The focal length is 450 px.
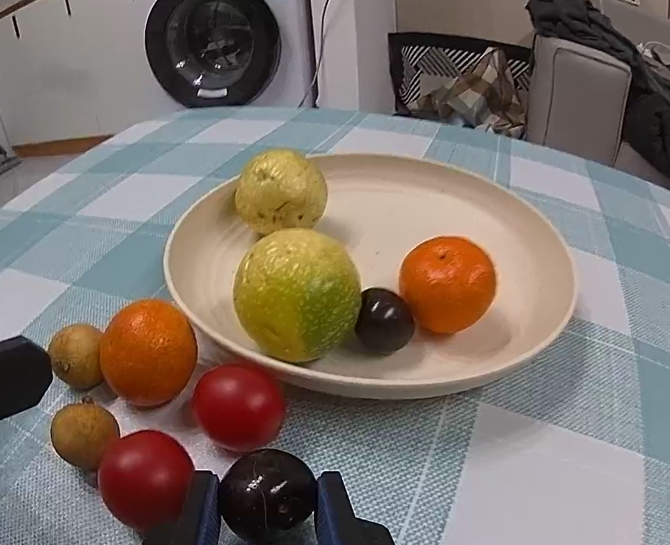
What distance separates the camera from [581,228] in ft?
0.930

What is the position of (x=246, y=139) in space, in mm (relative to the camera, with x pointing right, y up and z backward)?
(-79, 128, -412)

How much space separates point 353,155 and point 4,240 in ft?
0.897

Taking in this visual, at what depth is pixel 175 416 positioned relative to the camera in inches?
6.14

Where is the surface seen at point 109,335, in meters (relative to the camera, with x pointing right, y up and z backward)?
(-0.082, -0.020, -0.149)

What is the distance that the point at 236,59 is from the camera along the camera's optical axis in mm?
1475

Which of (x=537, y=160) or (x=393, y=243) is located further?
(x=537, y=160)

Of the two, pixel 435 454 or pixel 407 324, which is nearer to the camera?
pixel 435 454

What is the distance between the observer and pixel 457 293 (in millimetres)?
168

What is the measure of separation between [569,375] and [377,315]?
91 mm

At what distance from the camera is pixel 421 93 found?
1665 millimetres

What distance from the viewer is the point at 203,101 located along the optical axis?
1.349 m

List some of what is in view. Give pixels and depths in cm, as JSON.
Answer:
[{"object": "dark plum", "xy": [268, 494], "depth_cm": 10.1}, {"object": "cream plate", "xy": [532, 221], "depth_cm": 23.3}]

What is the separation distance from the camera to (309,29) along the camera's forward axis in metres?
1.210

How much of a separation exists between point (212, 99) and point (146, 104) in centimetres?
39.7

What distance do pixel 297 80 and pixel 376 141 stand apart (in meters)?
1.013

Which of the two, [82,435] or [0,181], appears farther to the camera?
[0,181]

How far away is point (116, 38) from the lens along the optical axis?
4.597 feet
